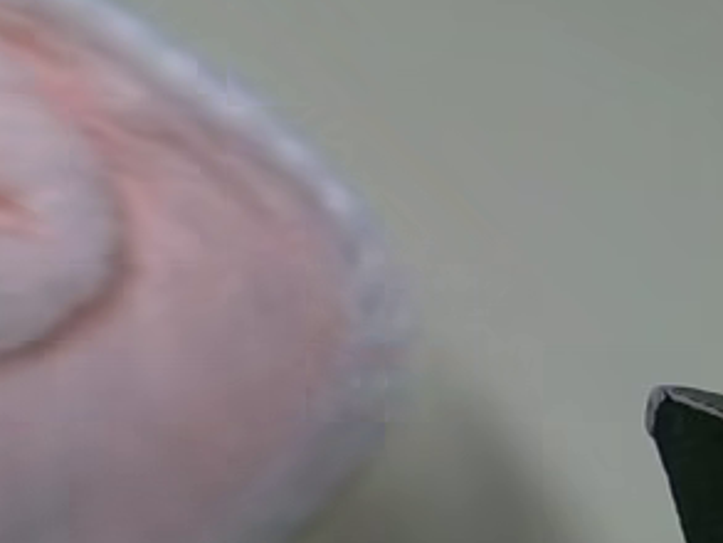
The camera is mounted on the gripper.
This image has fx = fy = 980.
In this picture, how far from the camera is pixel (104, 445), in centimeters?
Estimated at 14.1 cm.

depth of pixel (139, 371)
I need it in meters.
0.151 m from the camera.

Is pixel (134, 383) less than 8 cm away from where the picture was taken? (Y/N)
N

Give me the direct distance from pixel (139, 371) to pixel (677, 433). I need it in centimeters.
My estimate is 8.2 cm.

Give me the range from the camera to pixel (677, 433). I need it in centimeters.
Depth: 10.3 cm.

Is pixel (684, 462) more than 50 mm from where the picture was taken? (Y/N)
Y

